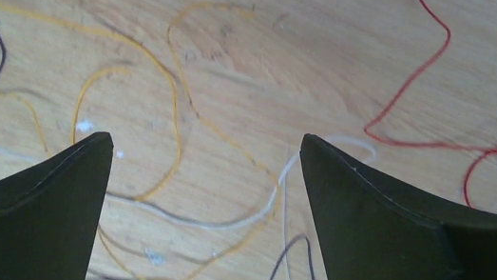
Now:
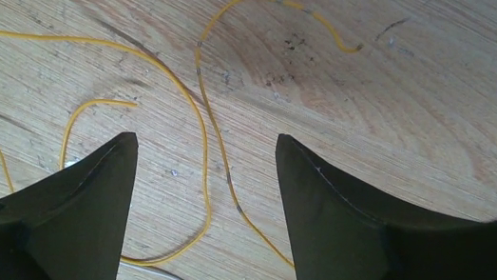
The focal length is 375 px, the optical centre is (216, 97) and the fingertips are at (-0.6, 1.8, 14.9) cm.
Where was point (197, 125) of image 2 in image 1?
[168, 89]
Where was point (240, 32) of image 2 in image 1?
[193, 27]
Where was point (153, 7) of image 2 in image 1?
[139, 14]
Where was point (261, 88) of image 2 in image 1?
[208, 60]
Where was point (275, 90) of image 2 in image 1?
[216, 61]
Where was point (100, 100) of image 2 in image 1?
[103, 76]
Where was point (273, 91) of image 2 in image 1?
[215, 62]
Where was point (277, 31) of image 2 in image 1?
[215, 25]
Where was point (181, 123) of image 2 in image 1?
[157, 88]
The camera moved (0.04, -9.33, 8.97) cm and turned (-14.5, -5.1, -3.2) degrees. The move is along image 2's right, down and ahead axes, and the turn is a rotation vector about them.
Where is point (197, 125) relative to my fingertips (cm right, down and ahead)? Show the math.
Match in image 1: (168, 89)
Lens distortion: small
With the camera's turn undone = (168, 89) rotated by (14.5, 5.1, 3.2) degrees = (204, -10)
Parallax in y = -10 - 125 = -135 px
Pixels from centre = -10 - 97 = -107 px
Depth = (focal length × move down - pixels from centre × move ahead) / parallax = (375 × (-9.33) - (-107) × 8.97) / (-135) = (-3498.75 - (-959.79)) / (-135) = -2538.96 / (-135) = 18.8 cm
Right of the camera = (x - centre x) × depth / focal length = (197 - 216) × 18.8 / 375 = -1.0 cm
Down from the camera = (y - centre y) × depth / focal length = (125 - 97) × 18.8 / 375 = 1.4 cm
Offset = (right, down, depth) - fingertips = (-1.0, 1.4, 18.8) - (-0.6, 1.8, 14.9) = (-0.4, -0.4, 3.9) cm
Would closing now pinch that exact spot? no
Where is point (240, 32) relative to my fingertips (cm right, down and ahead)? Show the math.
Match in image 1: (193, 27)
Lens distortion: small
With the camera's turn undone = (193, 27) rotated by (14.5, 5.1, 3.2) degrees = (233, -79)
Parallax in y = -79 - 32 = -111 px
Pixels from centre = -79 - 97 = -176 px
Depth = (focal length × move down - pixels from centre × move ahead) / parallax = (375 × (-9.33) - (-176) × 8.97) / (-111) = (-3498.75 - (-1578.72)) / (-111) = -1920.03 / (-111) = 17.3 cm
Right of the camera = (x - centre x) × depth / focal length = (240 - 216) × 17.3 / 375 = 1.1 cm
Down from the camera = (y - centre y) × depth / focal length = (32 - 97) × 17.3 / 375 = -3.0 cm
Offset = (right, down, depth) - fingertips = (1.1, -3.0, 17.3) - (-0.6, 1.8, 14.9) = (1.7, -4.8, 2.4) cm
Would closing now pinch that exact spot? no
